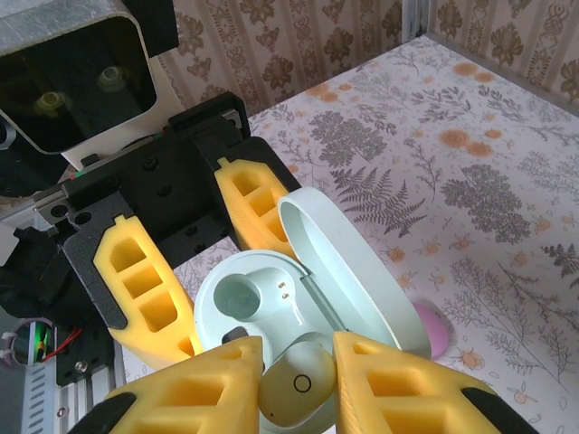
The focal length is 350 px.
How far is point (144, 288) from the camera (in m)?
0.122
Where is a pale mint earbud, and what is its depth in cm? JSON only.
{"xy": [312, 380], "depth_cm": 7.9}
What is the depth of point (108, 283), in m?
0.116
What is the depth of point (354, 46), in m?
0.757
